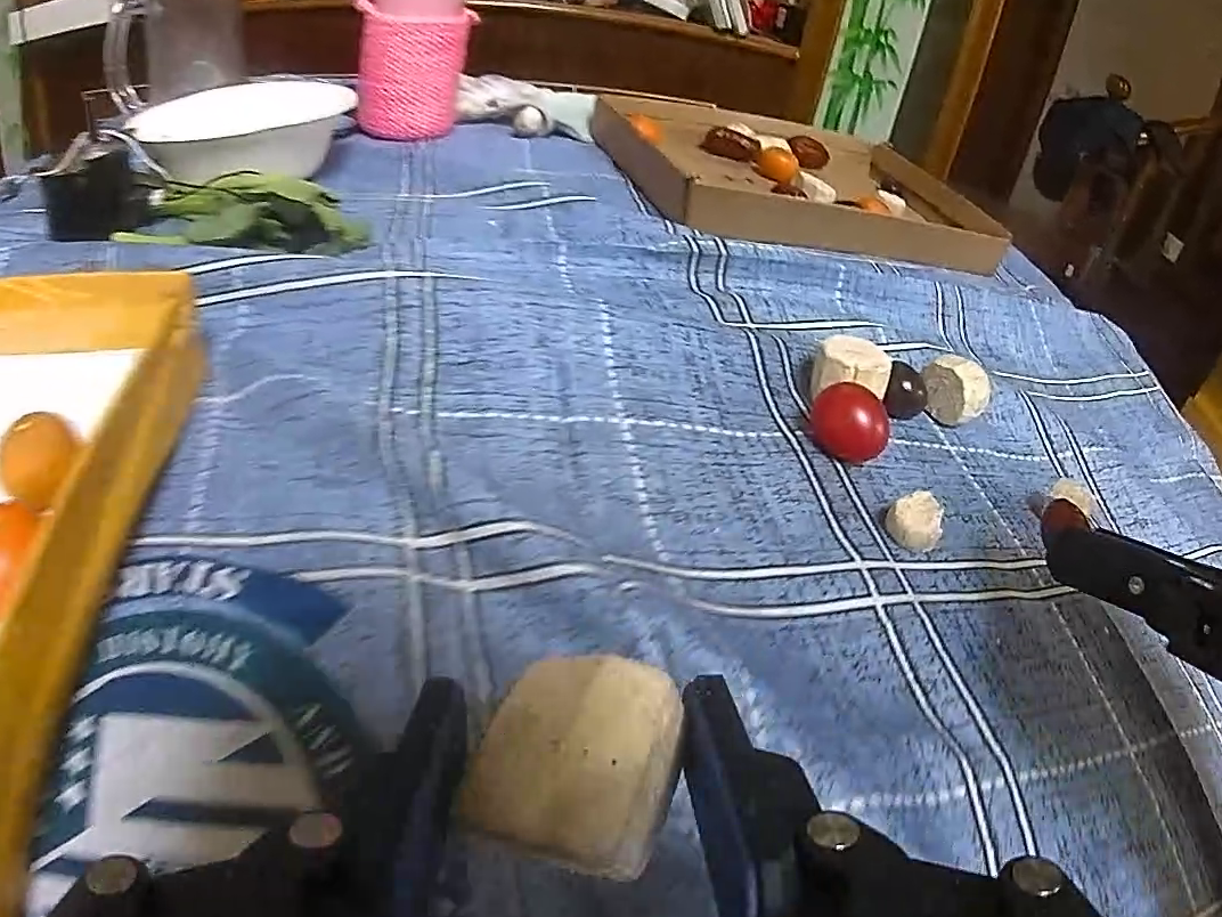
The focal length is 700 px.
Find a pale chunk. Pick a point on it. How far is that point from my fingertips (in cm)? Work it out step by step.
Where the fingertips would meet: at (569, 698), depth: about 13.1 cm
Pale chunk: at (577, 776), depth: about 9.6 cm
Forward = object depth - fingertip depth = 9.6 - 13.1 = -3.5 cm
Right of the fingertips: about 0.1 cm
Down from the fingertips: about 0.3 cm
Straight-line distance = sqrt(forward^2 + right^2 + down^2) = sqrt((-3.5)^2 + 0.1^2 + 0.3^2) = 3.5 cm
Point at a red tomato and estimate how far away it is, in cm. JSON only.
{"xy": [848, 421], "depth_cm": 25.0}
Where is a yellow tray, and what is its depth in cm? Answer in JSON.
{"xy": [122, 462], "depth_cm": 17.4}
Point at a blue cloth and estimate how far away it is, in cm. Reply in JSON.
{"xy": [519, 415], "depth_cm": 24.9}
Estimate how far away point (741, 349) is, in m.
0.30
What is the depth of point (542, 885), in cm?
13.7
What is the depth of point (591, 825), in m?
0.09
